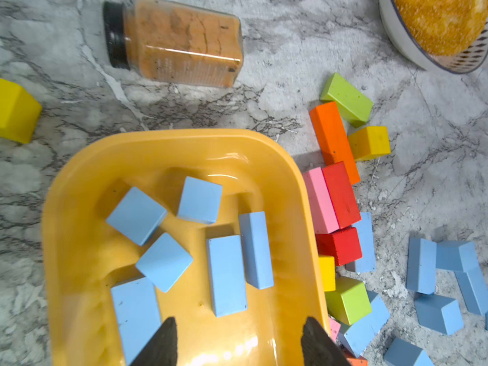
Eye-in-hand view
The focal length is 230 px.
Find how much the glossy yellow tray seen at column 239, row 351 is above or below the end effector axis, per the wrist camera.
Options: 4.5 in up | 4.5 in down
4.5 in down
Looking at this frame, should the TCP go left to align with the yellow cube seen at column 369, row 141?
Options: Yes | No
No
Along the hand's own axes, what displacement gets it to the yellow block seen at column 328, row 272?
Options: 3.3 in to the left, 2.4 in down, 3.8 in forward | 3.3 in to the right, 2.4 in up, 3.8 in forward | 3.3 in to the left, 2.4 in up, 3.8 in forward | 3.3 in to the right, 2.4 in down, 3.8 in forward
3.3 in to the right, 2.4 in down, 3.8 in forward
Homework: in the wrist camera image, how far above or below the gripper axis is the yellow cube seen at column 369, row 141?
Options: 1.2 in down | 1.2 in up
1.2 in up
